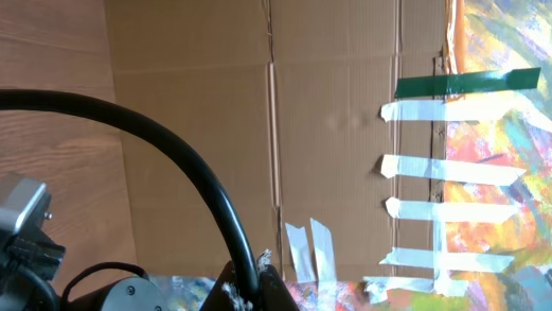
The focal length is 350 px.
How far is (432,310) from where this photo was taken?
0.941 meters

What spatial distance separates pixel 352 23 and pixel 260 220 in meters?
0.548

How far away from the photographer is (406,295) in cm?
93.9

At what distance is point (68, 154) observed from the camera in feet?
2.398

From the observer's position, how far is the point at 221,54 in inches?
34.34

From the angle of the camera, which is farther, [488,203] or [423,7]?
[488,203]

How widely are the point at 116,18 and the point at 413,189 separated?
89.1 centimetres

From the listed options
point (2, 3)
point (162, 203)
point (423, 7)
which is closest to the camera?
point (2, 3)

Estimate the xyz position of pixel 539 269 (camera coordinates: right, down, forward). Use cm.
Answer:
(65.4, 28.2, 88.8)

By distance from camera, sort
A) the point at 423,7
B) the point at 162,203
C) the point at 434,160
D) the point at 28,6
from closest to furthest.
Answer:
the point at 28,6 < the point at 423,7 < the point at 434,160 < the point at 162,203

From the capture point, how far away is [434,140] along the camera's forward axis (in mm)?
850

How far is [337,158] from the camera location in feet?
2.904

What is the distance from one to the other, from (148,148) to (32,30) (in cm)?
39.7

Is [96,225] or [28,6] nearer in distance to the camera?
[28,6]

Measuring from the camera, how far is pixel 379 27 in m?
0.812

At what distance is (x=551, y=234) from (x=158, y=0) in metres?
1.136

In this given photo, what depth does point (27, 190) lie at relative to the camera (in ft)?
0.680

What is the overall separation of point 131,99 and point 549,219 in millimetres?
1101

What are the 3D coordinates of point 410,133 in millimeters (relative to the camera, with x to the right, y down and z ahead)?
(324, -54, 853)

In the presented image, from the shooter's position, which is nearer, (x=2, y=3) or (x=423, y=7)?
(x=2, y=3)

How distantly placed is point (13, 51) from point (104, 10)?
1.164ft

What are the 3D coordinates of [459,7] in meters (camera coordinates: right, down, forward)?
(0.407, -0.328, 0.787)

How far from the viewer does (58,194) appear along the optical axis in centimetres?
69.7
